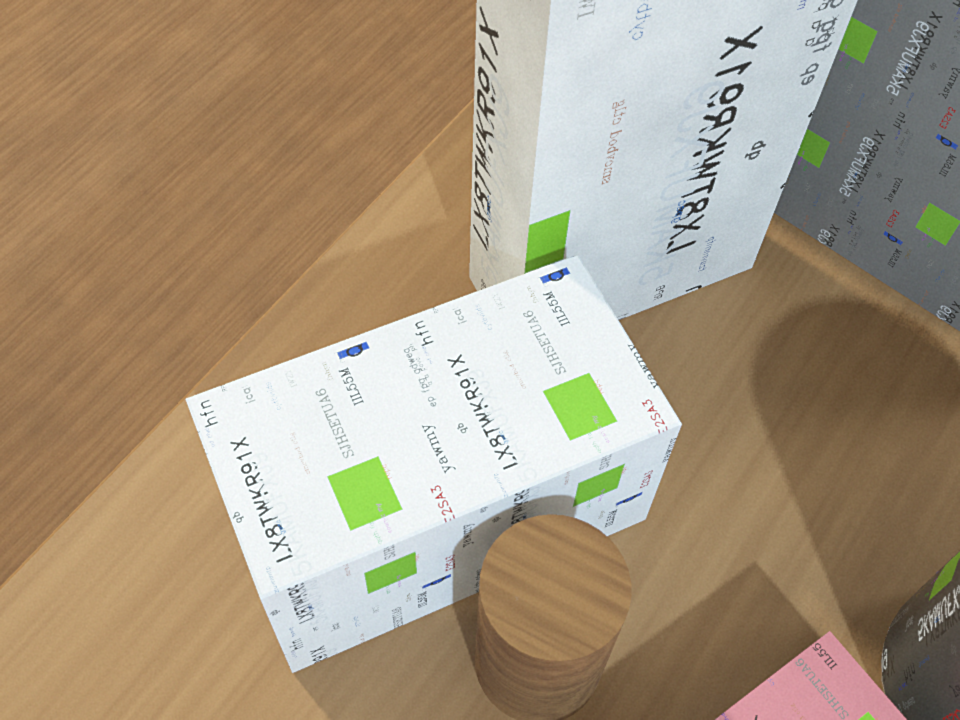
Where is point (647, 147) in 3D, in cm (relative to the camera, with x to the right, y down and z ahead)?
(5.0, -6.3, 34.0)

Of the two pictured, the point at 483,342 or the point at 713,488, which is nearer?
the point at 483,342

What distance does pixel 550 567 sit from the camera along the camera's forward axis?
30.4 cm

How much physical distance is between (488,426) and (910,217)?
18.5 centimetres

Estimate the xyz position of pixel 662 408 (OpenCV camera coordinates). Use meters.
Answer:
(0.052, 0.014, 0.327)

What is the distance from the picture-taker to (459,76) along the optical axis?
137.7cm

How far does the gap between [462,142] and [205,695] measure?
238 millimetres

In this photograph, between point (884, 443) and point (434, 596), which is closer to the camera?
point (434, 596)

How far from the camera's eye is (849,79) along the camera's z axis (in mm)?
383

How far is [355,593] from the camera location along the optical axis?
323 millimetres

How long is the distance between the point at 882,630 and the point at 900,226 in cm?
14.3

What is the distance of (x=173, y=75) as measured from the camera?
4.486ft

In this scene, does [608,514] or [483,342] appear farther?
[608,514]

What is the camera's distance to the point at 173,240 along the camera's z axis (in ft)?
4.083

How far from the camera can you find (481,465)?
317 mm

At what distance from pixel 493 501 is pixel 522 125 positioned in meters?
0.105

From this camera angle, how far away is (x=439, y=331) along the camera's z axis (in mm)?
338
